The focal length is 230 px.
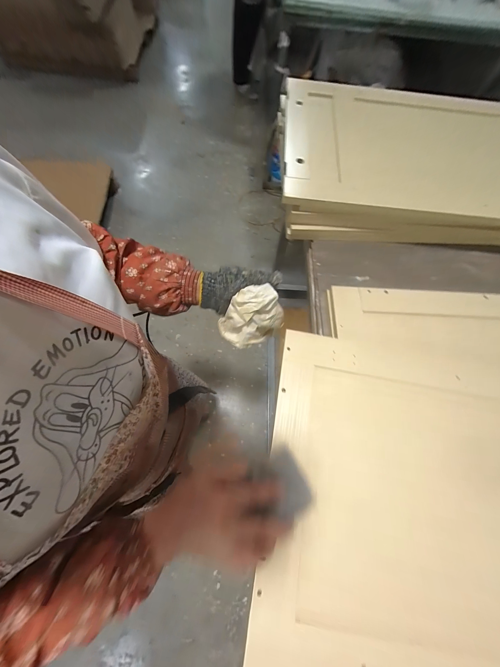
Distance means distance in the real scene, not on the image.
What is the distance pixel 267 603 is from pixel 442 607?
0.198m

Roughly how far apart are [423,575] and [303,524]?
14.6cm

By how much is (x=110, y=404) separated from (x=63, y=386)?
0.135 feet

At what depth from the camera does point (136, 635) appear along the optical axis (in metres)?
0.857

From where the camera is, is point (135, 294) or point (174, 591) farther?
point (174, 591)

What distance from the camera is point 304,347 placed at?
0.363 meters

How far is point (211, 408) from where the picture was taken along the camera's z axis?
1.166 meters

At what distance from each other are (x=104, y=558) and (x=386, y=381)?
395 millimetres

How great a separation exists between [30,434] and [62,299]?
0.333 ft

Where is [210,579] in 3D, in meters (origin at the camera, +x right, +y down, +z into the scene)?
(-0.157, 0.972, 0.925)

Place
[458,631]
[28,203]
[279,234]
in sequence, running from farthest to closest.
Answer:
[279,234]
[458,631]
[28,203]

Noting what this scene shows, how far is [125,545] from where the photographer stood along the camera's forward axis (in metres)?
0.232

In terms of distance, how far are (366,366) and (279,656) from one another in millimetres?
344

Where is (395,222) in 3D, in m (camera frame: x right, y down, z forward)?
(0.276, -0.210, 0.443)

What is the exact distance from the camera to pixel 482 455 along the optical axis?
326 millimetres

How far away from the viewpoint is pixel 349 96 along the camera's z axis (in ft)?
1.738

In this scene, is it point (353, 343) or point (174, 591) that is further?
point (174, 591)

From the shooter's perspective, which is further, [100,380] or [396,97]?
[396,97]

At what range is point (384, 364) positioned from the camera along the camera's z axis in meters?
0.367

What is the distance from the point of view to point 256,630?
24.7 cm

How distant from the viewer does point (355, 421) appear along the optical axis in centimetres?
33.2

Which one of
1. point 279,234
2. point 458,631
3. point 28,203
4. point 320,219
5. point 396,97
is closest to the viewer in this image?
point 28,203

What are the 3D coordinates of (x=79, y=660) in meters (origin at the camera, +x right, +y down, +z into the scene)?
(-0.594, 1.142, 0.817)
